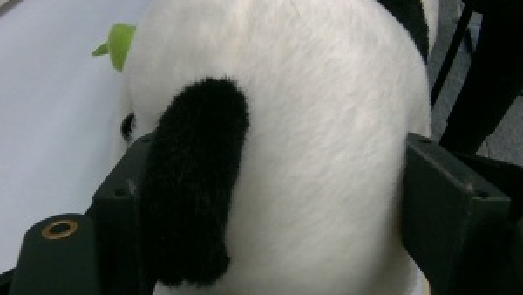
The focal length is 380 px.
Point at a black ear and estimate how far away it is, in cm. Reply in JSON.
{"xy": [192, 168], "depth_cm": 7.4}
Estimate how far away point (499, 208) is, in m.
0.070
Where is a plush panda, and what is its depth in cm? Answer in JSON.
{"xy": [276, 77], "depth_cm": 8.1}
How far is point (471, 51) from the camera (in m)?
1.407
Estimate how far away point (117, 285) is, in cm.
7.6
